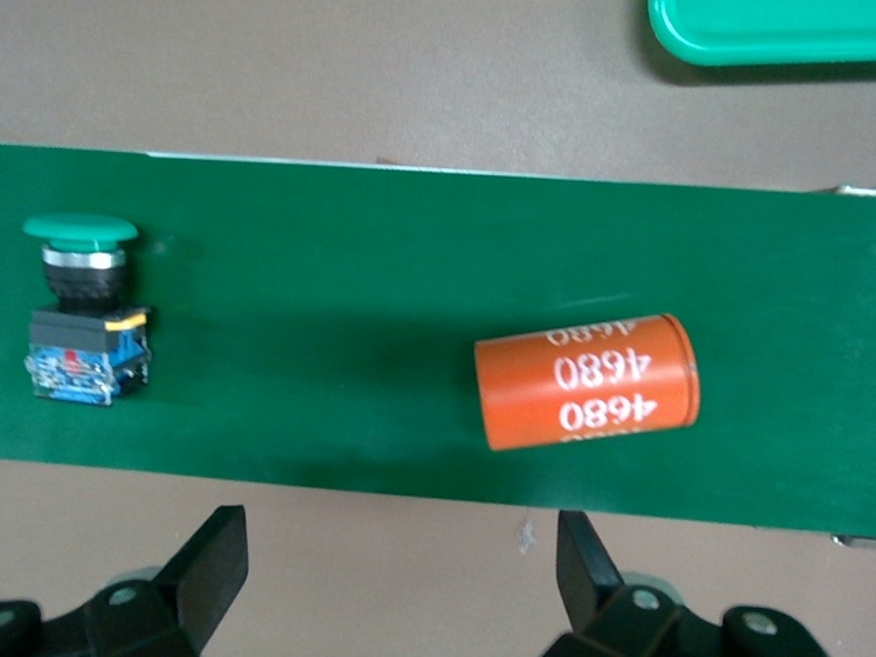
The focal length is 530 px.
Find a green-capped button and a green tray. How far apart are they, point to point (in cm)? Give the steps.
Green-capped button: pixel (80, 233), depth ≈ 21.6 cm
Green tray: pixel (323, 297), depth ≈ 23.4 cm
Gap in the image plane ≈ 10.0 cm
Depth gap = 23.4 - 21.6 = 1.8 cm
Distance = √(gap in the image plane² + depth gap²) = √(10.0² + 1.8²) = 10.2 cm
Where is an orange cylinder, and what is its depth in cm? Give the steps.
Pixel: (604, 379)
Edges: (481, 396), (695, 367)
Apparent size = √((695 - 481)² + (396 - 367)²) = 216 px
Actual size ≈ 8.0 cm
Depth = focal length · actual size / apparent size = 530 · 8.0 / 216 = 19.6 cm
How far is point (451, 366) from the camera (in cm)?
23.5
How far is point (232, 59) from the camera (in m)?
0.287
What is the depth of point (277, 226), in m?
0.230
